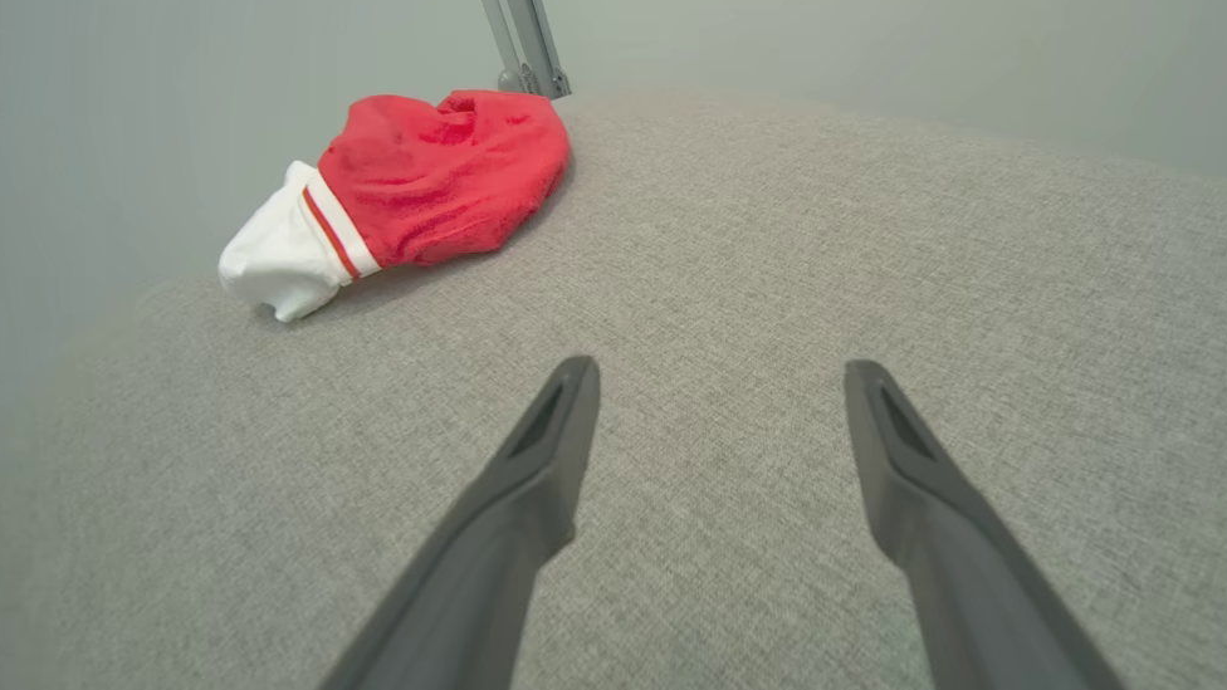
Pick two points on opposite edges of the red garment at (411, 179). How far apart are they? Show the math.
True size ~ 10.8 cm
Endpoints: (327, 184), (563, 172)
Size in pixels = sqrt((563 - 327)**2 + (184 - 172)**2) = 236 px
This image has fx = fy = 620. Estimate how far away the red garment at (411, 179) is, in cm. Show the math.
Distance = focal length * true size / size in pixels = 620 * 10.8 / 236 = 28.4 cm
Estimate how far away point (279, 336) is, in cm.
28.4
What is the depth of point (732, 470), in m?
0.17
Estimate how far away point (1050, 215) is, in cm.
24.7
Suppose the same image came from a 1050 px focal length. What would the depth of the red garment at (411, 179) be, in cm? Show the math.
Distance = focal length * true size / size in pixels = 1050 * 10.8 / 236 = 48.1 cm
